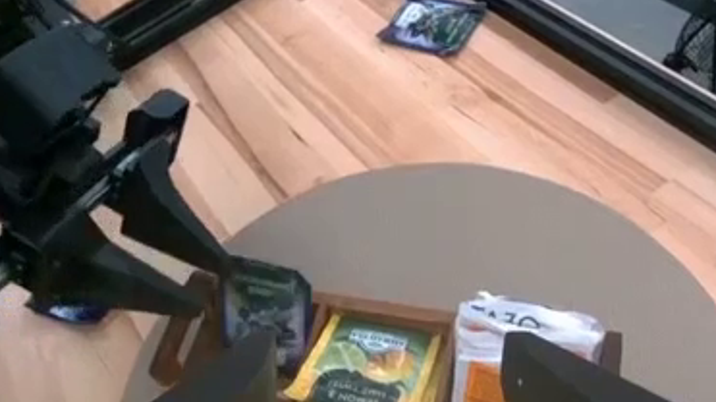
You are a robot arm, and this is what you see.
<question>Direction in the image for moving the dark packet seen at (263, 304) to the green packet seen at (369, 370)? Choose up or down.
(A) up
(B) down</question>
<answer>B</answer>
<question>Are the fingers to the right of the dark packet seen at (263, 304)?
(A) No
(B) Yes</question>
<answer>B</answer>
